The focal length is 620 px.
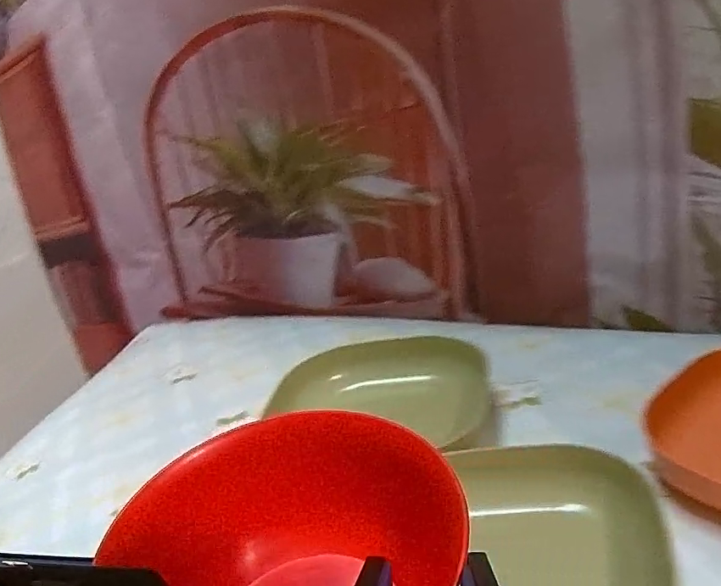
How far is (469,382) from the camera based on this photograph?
402mm

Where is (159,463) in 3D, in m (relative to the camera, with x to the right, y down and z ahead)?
(-0.146, 0.116, 0.428)

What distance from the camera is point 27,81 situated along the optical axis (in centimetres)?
78.3

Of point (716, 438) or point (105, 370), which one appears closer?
point (716, 438)

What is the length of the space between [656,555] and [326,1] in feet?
1.724

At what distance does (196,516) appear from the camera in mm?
191

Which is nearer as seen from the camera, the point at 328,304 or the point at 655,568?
the point at 655,568

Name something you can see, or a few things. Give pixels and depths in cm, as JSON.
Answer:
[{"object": "printed backdrop", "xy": [454, 82], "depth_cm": 53.3}]

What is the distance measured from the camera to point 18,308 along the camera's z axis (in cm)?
103.6

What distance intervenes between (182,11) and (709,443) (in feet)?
2.090

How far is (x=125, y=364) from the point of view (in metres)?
0.615

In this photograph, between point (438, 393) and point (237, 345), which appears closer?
point (438, 393)

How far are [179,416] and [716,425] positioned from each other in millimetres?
387

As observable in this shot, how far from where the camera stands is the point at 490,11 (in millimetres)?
489

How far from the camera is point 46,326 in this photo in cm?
107.5

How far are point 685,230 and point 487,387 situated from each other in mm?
250

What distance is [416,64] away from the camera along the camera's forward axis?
54.1 centimetres

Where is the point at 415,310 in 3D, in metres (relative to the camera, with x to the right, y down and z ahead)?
(0.056, 0.018, 0.652)
